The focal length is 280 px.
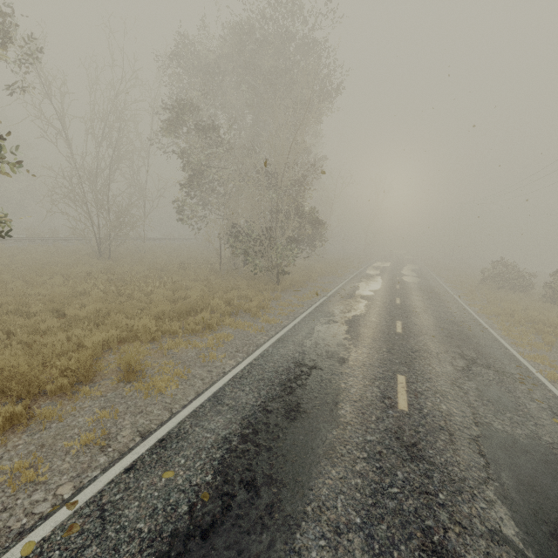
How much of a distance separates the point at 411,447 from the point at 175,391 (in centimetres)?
450

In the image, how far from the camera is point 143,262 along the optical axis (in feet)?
62.6

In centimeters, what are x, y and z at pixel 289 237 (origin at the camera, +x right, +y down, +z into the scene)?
(70, -266, 1789)

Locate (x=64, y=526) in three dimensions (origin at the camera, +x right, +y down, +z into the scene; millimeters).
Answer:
(-2306, 2663, 3006)

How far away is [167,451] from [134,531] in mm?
1124

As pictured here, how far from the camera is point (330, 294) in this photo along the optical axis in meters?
15.9

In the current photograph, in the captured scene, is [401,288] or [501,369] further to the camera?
[401,288]

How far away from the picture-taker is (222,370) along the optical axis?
6.75 meters

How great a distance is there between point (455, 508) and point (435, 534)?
555 mm

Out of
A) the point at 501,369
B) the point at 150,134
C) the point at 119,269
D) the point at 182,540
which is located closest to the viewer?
the point at 182,540

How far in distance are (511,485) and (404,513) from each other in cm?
186

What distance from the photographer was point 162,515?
10.3 feet

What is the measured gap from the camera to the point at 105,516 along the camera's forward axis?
3119 millimetres

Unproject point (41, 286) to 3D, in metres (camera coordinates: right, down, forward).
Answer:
(-10.32, 0.32, 12.12)

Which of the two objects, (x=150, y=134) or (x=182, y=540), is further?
(x=150, y=134)

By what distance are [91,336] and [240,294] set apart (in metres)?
7.51

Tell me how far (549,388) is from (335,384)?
18.8 feet

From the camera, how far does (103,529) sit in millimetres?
2982

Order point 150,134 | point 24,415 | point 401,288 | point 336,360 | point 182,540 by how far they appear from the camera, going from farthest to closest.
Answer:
point 150,134 > point 401,288 > point 336,360 > point 24,415 > point 182,540

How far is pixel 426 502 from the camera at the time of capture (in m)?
3.52

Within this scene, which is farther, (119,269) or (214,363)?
(119,269)

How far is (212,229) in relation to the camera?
35000 mm

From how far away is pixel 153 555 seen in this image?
2.76 metres
